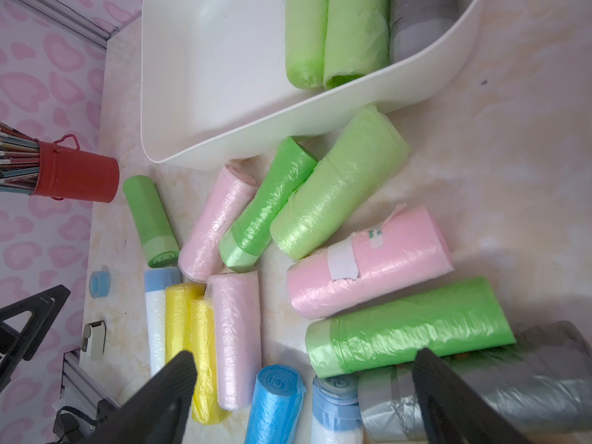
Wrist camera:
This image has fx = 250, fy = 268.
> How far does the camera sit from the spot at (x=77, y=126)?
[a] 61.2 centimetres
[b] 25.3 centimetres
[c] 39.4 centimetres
[a] 61.2 centimetres
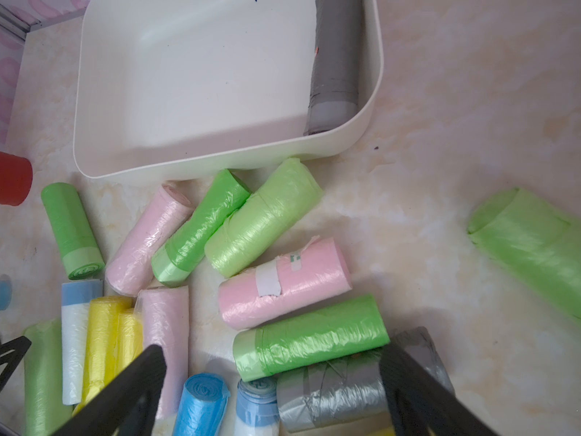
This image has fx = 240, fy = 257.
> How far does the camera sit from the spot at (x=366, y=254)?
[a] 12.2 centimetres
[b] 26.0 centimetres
[b] 26.0 centimetres
